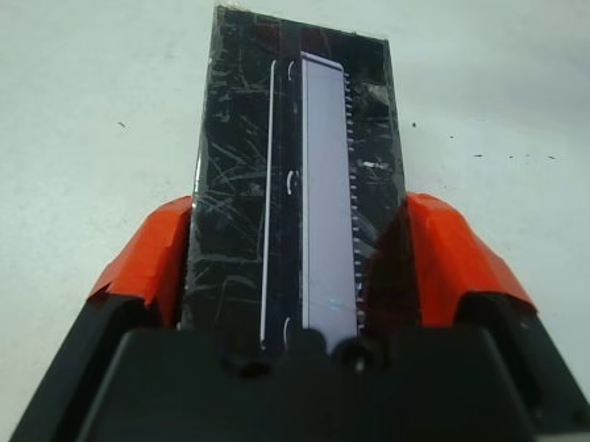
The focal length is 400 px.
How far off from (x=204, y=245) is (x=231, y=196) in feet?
0.053

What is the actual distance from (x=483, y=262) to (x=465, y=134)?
0.126m

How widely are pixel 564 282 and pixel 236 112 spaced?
14.7cm

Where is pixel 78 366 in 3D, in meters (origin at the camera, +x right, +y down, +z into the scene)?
(-0.038, 0.025, 0.069)

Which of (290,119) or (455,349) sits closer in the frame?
(455,349)

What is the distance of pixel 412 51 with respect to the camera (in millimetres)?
228

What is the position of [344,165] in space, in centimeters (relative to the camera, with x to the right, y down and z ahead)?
(1.5, -1.7, 12.2)

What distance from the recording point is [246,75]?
0.428 feet

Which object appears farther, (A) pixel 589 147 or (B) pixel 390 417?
(A) pixel 589 147

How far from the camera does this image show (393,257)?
0.111 metres

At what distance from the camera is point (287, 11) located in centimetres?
23.5

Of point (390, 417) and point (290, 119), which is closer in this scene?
point (390, 417)

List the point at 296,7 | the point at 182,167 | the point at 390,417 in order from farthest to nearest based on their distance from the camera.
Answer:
the point at 296,7
the point at 182,167
the point at 390,417

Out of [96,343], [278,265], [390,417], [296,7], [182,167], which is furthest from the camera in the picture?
[296,7]

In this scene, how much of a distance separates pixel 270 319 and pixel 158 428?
5.0cm

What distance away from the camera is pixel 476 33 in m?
0.250

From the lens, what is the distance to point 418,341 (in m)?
0.059

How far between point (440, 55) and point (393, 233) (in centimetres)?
16.2

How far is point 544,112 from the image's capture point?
220 millimetres

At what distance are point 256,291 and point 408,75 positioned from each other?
16.6 cm

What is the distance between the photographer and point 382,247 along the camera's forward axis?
4.41 inches

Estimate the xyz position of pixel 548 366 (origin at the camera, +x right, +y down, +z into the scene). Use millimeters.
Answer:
(45, 26, 68)

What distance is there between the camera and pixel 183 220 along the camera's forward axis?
4.36 inches
